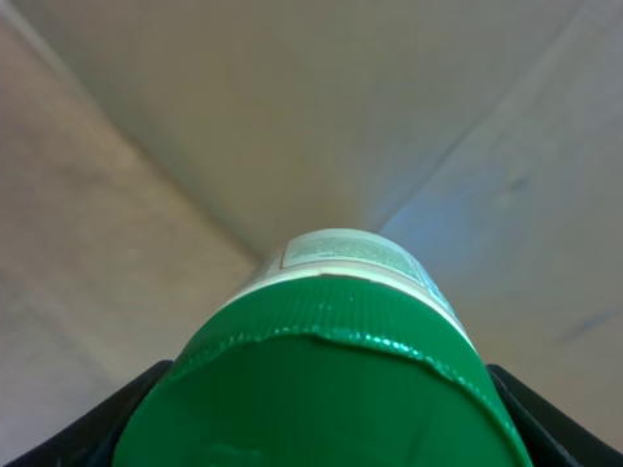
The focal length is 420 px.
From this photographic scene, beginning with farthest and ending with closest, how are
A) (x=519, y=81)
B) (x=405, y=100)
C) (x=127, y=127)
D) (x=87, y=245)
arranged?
(x=127, y=127) → (x=87, y=245) → (x=405, y=100) → (x=519, y=81)

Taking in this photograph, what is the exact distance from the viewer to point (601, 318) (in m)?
0.257

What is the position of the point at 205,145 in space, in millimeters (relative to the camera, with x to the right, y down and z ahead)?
(-99, -83, 403)

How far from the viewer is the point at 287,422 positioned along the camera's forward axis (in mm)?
60

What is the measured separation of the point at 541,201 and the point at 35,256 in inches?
14.70

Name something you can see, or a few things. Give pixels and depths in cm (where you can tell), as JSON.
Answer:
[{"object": "white label", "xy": [348, 253]}, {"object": "green ribbed lid", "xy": [335, 376], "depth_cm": 6.0}]

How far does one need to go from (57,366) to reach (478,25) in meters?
0.350

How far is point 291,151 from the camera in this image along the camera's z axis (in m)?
0.344

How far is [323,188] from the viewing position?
1.122ft

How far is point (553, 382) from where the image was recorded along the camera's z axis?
299mm

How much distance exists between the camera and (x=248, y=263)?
41.7 centimetres

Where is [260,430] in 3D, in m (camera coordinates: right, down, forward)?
(-0.007, 0.028, 0.061)

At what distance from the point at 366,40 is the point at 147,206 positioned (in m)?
0.261

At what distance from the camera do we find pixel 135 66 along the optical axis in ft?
1.343

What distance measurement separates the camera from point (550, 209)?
24.6cm

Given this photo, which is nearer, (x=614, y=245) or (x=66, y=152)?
(x=614, y=245)

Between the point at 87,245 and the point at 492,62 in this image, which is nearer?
the point at 492,62

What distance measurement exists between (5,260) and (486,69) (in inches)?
14.43
